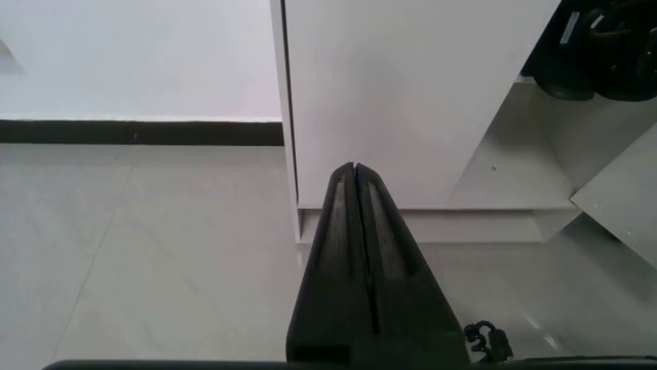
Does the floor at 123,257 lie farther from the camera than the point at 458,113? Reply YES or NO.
YES.
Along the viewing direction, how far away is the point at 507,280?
Approx. 52.2 centimetres.
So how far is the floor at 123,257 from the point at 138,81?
Approx. 28.3 centimetres.
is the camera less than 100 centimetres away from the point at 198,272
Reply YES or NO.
YES.
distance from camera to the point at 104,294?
Approx. 48.3 centimetres.
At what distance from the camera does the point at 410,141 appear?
Approx. 35.0 centimetres.
